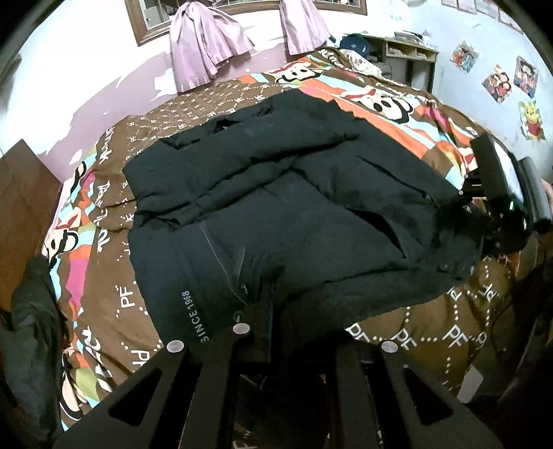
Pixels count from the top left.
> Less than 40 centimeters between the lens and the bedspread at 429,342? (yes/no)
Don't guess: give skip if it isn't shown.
yes
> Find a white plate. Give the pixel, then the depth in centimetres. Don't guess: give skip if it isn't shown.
skip
